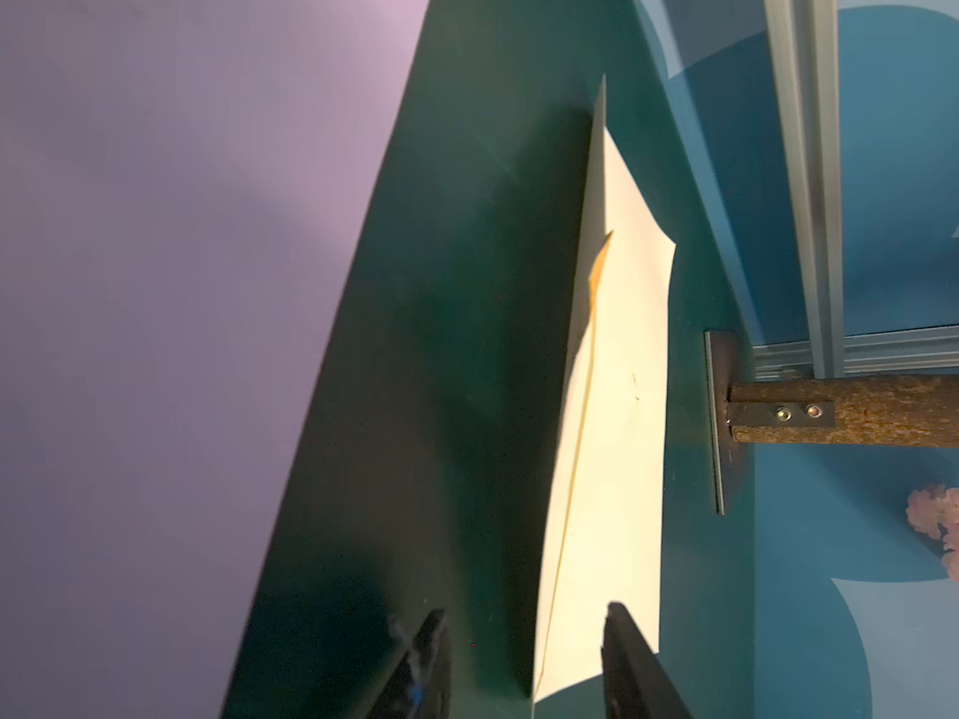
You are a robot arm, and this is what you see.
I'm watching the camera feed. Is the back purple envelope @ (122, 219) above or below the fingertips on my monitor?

The back purple envelope @ (122, 219) appears above the fingertips in the 2D image.

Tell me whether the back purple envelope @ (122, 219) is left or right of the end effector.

Left, that's it.

